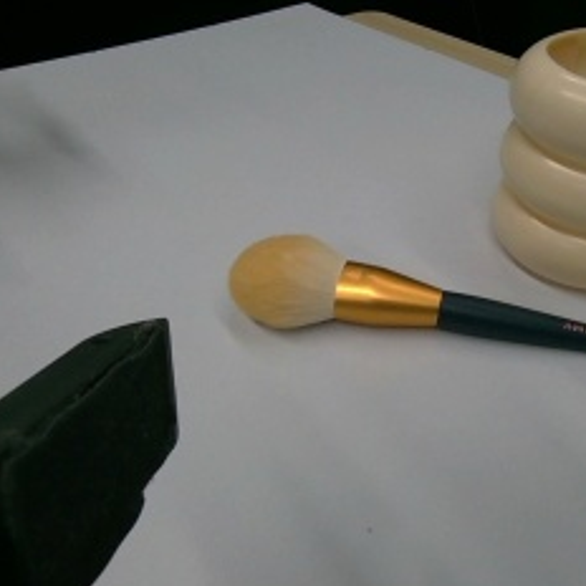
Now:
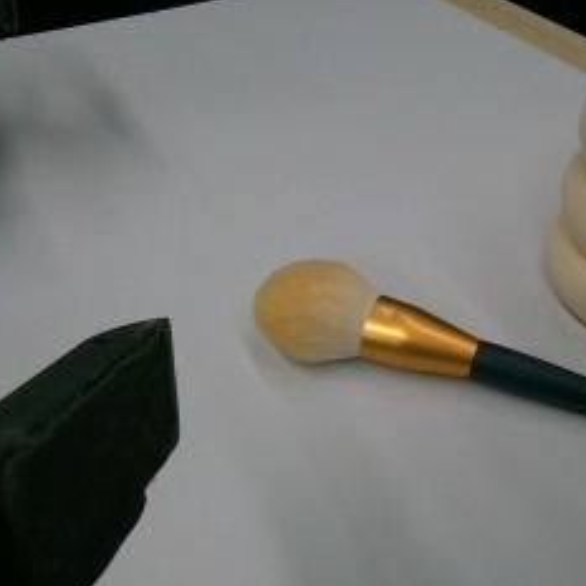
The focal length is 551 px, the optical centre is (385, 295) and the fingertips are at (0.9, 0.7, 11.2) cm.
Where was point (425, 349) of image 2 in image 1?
[394, 303]
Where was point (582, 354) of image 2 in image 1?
[535, 299]
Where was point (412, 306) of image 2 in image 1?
[378, 267]
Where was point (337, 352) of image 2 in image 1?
[312, 314]
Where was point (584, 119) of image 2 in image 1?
[513, 91]
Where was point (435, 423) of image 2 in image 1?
[411, 367]
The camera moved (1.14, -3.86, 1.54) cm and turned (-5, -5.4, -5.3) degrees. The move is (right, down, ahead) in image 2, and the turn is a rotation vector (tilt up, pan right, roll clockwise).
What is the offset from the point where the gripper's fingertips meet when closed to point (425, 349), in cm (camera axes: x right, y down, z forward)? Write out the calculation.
Same point in image 1: (394, 303)
Lens distortion: small
Without the rotation = (394, 303) rotated by (5, 5.4, 5.3) degrees = (448, 258)
Shift in y = 258 - 349 = -91 px
Pixels from centre = 258 - 295 = -37 px
Depth = (focal length · move down - pixels from centre · move ahead) / shift = (551 · (-3.86) - (-37) · 1.54) / (-91) = (-2126.86 - (-56.98)) / (-91) = -2069.88 / (-91) = 22.7 cm
Right of the camera = (x - centre x) · depth / focal length = (425 - 385) · 22.7 / 551 = 1.6 cm
Down from the camera = (y - centre y) · depth / focal length = (349 - 295) · 22.7 / 551 = 2.2 cm
Offset = (right, down, depth) - fingertips = (1.6, 2.2, 22.7) - (0.9, 0.7, 11.2) = (0.7, 1.5, 11.5) cm
Between the fingers? no
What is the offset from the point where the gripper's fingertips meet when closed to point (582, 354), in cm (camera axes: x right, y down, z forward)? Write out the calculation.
Same point in image 1: (535, 299)
Lens distortion: small
Without the rotation = (535, 299) rotated by (5, 5.4, 5.3) degrees = (594, 267)
Shift in y = 267 - 354 = -87 px
Pixels from centre = 267 - 295 = -28 px
Depth = (focal length · move down - pixels from centre · move ahead) / shift = (551 · (-3.86) - (-28) · 1.54) / (-87) = (-2126.86 - (-43.12)) / (-87) = -2083.74 / (-87) = 24.0 cm
Right of the camera = (x - centre x) · depth / focal length = (582 - 385) · 24.0 / 551 = 8.6 cm
Down from the camera = (y - centre y) · depth / focal length = (354 - 295) · 24.0 / 551 = 2.6 cm
Offset = (right, down, depth) - fingertips = (8.6, 2.6, 24.0) - (0.9, 0.7, 11.2) = (7.7, 1.9, 12.8) cm
Between the fingers? no
